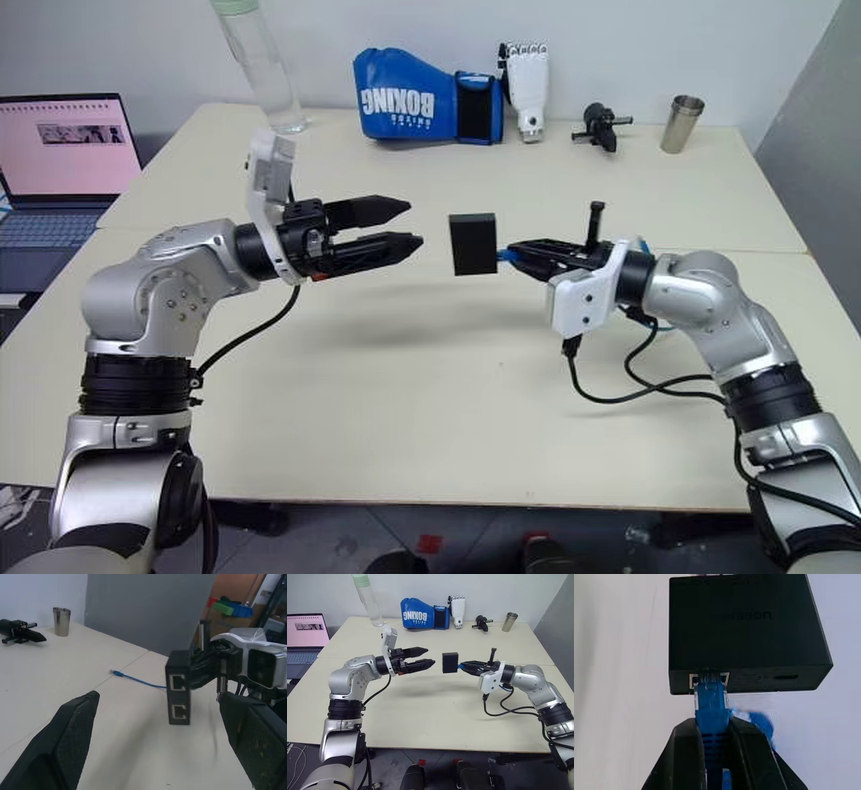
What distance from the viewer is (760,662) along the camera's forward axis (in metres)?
0.10

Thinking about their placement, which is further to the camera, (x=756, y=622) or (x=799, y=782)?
(x=756, y=622)

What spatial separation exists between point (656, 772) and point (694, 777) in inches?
0.49

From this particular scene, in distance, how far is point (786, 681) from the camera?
107 mm

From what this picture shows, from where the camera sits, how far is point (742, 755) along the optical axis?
0.231 feet

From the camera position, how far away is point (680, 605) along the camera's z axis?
10.6 centimetres

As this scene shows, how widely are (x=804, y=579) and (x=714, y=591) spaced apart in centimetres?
3.6

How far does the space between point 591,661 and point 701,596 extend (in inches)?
6.48

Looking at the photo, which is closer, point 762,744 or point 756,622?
point 762,744

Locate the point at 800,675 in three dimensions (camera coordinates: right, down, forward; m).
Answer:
(0.028, -0.002, 0.102)

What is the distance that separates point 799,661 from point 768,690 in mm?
21

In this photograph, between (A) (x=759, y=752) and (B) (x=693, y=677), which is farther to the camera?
(B) (x=693, y=677)

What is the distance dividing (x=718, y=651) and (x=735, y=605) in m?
0.02

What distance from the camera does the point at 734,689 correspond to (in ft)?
0.36

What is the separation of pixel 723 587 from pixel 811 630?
0.118 feet

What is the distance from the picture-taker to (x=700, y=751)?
2.83 inches

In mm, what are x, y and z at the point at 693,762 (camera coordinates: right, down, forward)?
(-6, 19, 68)

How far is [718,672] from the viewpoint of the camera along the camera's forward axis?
3.77 inches

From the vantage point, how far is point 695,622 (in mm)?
102

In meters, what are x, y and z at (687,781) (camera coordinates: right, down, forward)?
(-0.007, 0.022, 0.062)

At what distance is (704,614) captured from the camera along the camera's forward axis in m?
0.10
